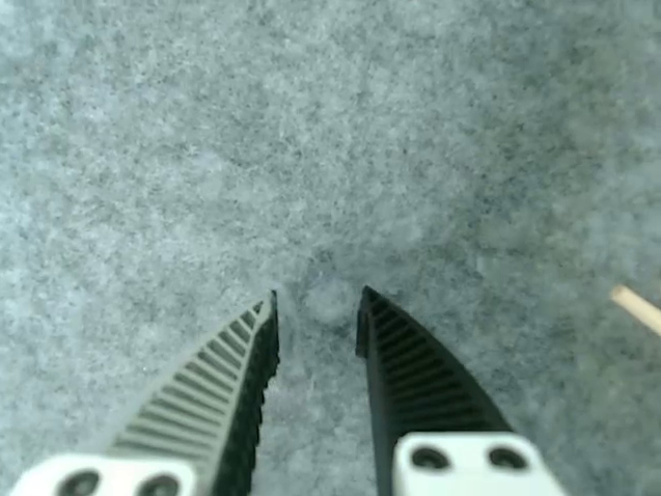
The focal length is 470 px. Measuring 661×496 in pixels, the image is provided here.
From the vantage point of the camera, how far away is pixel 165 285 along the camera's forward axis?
0.137m

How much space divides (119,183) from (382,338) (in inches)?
3.40

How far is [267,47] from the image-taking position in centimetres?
13.2

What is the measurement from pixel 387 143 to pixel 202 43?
59mm

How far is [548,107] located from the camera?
0.442ft

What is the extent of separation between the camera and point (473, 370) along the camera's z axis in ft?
0.464

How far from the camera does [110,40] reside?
0.132 meters

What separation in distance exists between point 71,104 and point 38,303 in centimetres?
5.8

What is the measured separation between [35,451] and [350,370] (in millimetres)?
98

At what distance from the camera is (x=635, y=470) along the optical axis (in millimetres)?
145

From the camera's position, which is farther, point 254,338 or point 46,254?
point 46,254

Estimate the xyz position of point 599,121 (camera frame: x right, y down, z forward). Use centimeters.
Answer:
(7.7, -3.6, 13.5)

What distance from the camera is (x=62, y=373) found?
0.139 meters

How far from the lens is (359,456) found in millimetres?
143

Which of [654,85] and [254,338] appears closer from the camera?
[254,338]

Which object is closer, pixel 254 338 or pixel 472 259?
pixel 254 338

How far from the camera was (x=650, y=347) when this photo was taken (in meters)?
0.141

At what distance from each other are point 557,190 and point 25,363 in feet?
0.539

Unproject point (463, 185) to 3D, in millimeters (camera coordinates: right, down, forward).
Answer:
(39, -18, 136)

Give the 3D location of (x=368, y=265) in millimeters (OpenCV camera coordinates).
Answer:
(11, 5, 137)

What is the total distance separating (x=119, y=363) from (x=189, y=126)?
0.238 ft
